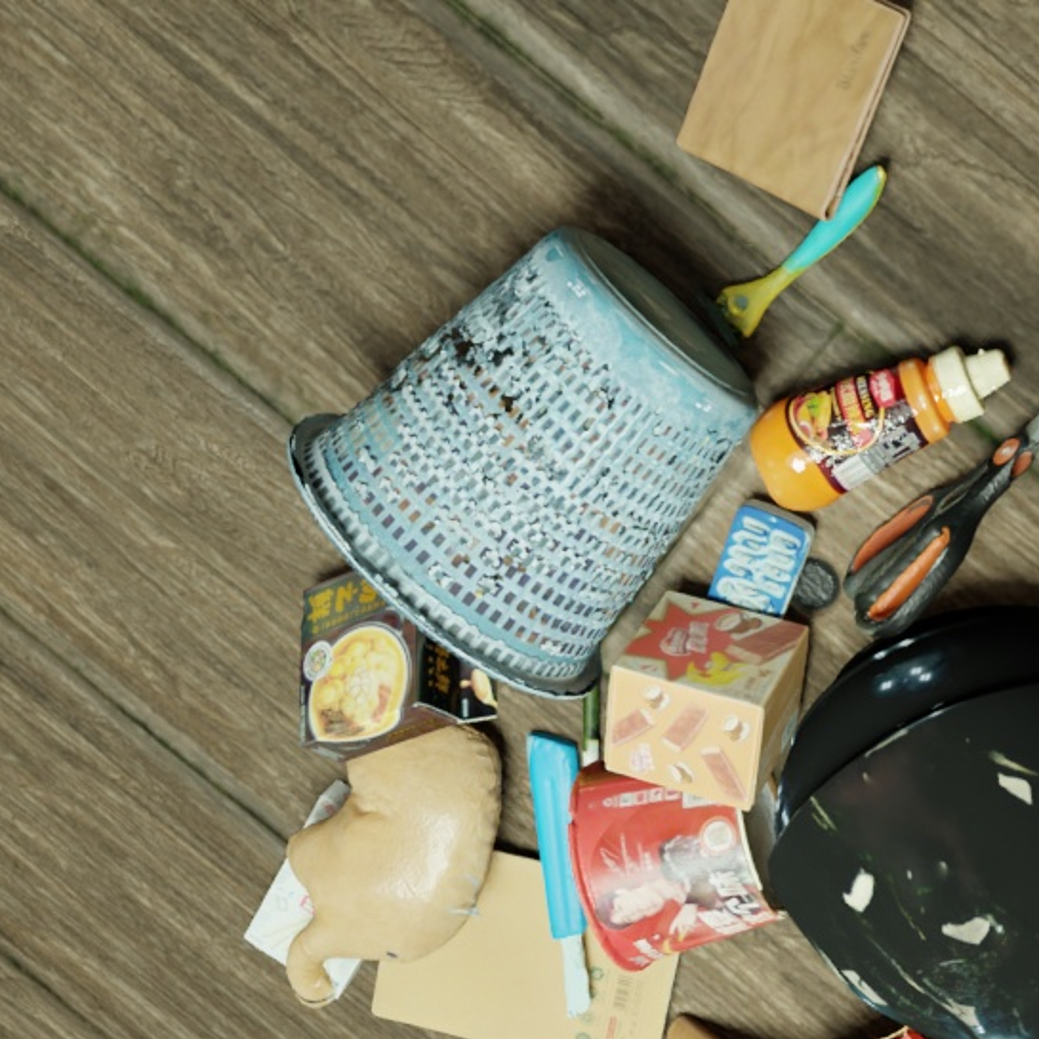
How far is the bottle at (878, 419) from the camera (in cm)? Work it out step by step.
Opposite edges: (765, 489), (1003, 350)
Physical span across the view: about 15.6 cm
Apparent span = sqrt((1003 - 765)^2 + (489 - 350)^2) = 276 px
Focal length: about 1750 px
Depth = focal length * physical span / apparent span = 1750 * 15.6 / 276 = 98.9 cm
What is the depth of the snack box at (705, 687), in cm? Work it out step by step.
Opposite edges: (731, 605), (674, 790)
Physical span across the view: about 11.6 cm
Apparent span = sqrt((731 - 674)^2 + (790 - 605)^2) = 194 px
Depth = focal length * physical span / apparent span = 1750 * 11.6 / 194 = 104.6 cm
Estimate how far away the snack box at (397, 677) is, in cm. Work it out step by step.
Opposite edges: (299, 682), (493, 682)
Physical span across the view: about 12.4 cm
Apparent span = 493 - 299 = 194 px
Depth = focal length * physical span / apparent span = 1750 * 12.4 / 194 = 111.9 cm
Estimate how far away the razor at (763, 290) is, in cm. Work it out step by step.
Opposite edges: (883, 163), (718, 330)
Physical span across the view: about 13.0 cm
Apparent span = sqrt((883 - 718)^2 + (330 - 163)^2) = 235 px
Depth = focal length * physical span / apparent span = 1750 * 13.0 / 235 = 96.8 cm
